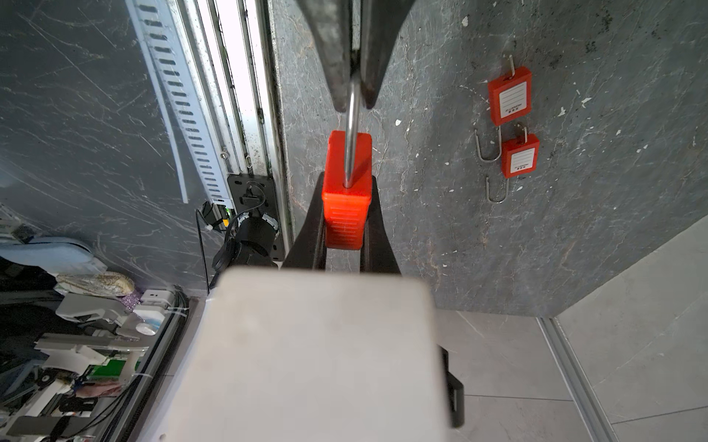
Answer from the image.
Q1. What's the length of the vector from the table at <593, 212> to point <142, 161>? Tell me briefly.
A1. 73.3 centimetres

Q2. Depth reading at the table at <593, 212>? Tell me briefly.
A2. 42.3 centimetres or so.

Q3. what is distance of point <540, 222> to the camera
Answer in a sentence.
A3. Its depth is about 44.5 centimetres.

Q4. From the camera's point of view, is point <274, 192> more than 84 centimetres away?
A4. no

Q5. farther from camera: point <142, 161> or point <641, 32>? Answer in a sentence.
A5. Point <142, 161> is farther.

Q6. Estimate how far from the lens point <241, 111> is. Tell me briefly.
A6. 32.1 centimetres or so.

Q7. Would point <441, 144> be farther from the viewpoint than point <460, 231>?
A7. no

